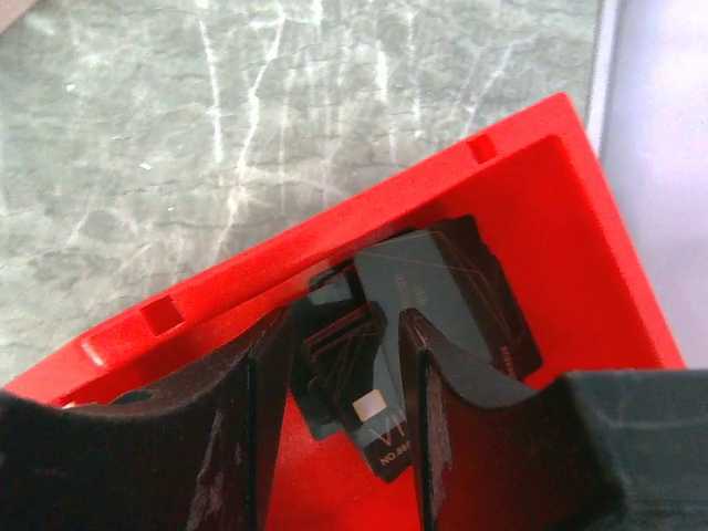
checking depth order, point <647, 233> or point <292, 387> nearer the camera? Reply in plain English.
Answer:
In this photo, of point <647, 233> and point <292, 387>, the one closer to the camera is point <292, 387>.
distance from camera to point <278, 447>? Reply in plain English.
Answer:
Measured from the camera, point <278, 447> is 107 millimetres away.
What is the distance between the camera and point <680, 34>? Reply in plain English.
Answer:
In this image, the depth of point <680, 34> is roughly 235 millimetres.
Who is nearer to the camera, point <355, 485> or point <10, 282>? Reply in plain English.
Answer:
When point <355, 485> and point <10, 282> are compared by distance to the camera, the closer is point <10, 282>.
